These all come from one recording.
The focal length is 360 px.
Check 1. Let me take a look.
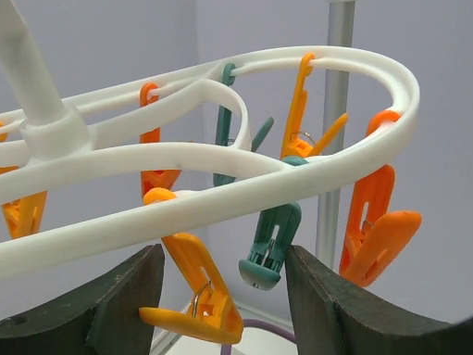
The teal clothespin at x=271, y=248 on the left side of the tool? Nope
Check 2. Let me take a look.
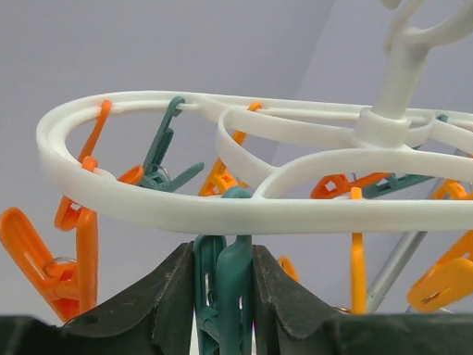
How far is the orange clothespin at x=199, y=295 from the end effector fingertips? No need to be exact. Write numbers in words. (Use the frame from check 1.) Two centimetres
